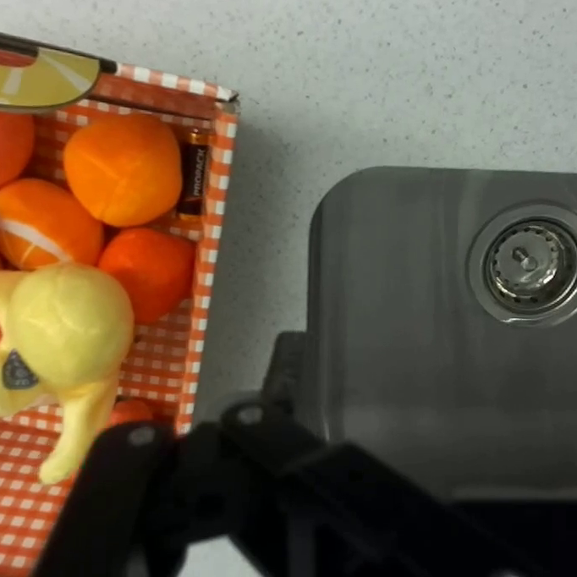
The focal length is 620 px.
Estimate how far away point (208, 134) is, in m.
0.324
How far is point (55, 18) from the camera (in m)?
0.321
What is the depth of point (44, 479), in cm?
26.9
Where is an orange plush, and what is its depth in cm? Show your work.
Pixel: (122, 152)
Edges: (66, 178), (180, 163)
Size in pixels = √((180 - 66)² + (178 - 163)²) = 115 px
Real size ≈ 5.4 cm
Depth = focal length × real size / size in pixels = 620 × 5.4 / 115 = 29.1 cm
